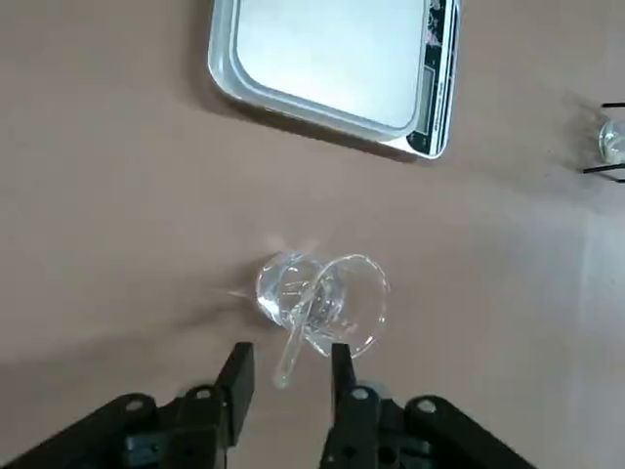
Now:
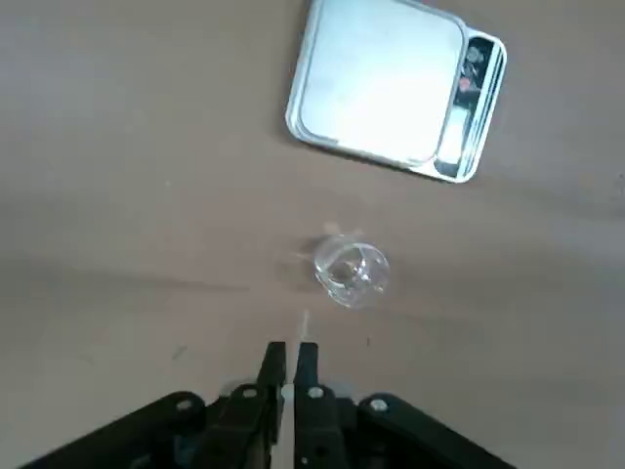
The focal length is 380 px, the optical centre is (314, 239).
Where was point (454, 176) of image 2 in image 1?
[427, 151]
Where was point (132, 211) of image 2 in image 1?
out of view
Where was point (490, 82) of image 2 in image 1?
[449, 36]
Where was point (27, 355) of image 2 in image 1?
out of view
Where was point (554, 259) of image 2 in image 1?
[513, 244]
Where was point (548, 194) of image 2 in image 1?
[501, 173]
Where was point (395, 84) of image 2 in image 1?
[359, 19]
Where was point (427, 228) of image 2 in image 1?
[398, 222]
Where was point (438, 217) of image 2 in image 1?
[409, 207]
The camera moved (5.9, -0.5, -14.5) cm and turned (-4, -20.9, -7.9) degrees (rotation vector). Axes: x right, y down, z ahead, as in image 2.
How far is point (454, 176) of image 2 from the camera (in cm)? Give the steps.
Match in image 1: (427, 151)
Lens distortion: small
Corrected for the turn = (427, 151) rotated by (4, 20.9, 7.9) degrees = (627, 131)
Shift in x = 627 − 454 = 173 px
Pixels from centre = 627 − 314 = 313 px
Depth = (focal length × move right − pixels from centre × move ahead) / shift = (380 × 5.9 − 313 × (-14.5)) / 173 = (2242 − (-4538.5)) / 173 = 6780.5 / 173 = 39.2 cm
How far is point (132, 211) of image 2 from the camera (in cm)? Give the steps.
Match in image 1: out of view, so can't triangulate
Estimated depth ≈ 36.3 cm
